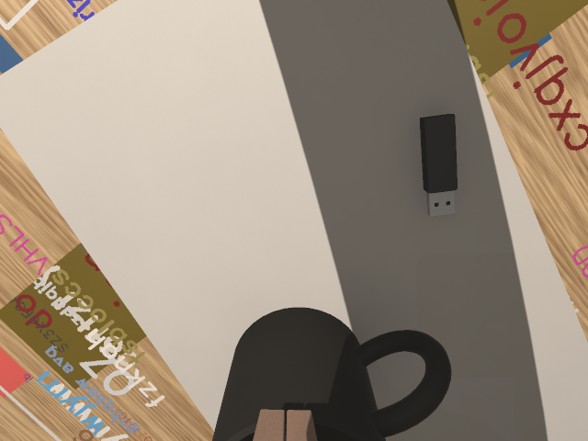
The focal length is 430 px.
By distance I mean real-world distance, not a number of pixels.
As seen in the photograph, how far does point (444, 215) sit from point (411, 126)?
0.154 feet

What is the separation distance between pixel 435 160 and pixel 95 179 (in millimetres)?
161

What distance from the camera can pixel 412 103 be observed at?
0.647ft

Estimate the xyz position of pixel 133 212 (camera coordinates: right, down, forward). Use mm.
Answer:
(-79, -4, 212)

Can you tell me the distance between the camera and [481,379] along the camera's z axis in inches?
9.25

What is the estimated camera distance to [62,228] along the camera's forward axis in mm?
214

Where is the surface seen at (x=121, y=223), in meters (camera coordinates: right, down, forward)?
(-0.086, 0.002, 0.213)

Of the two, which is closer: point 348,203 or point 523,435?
point 348,203

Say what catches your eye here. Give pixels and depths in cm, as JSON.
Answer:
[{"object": "mug", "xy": [324, 378], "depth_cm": 16.9}, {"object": "plug", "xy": [439, 163], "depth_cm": 19.4}]

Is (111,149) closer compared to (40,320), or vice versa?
(111,149)

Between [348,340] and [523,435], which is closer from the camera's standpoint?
[348,340]

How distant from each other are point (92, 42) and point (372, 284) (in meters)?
0.17

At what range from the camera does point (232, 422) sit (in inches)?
6.15

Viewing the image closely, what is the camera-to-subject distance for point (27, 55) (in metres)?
0.19

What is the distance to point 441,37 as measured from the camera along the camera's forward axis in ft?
0.62

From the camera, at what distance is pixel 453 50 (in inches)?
7.53

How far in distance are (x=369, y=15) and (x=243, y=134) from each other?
7.7 cm

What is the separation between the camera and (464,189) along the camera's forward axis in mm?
207
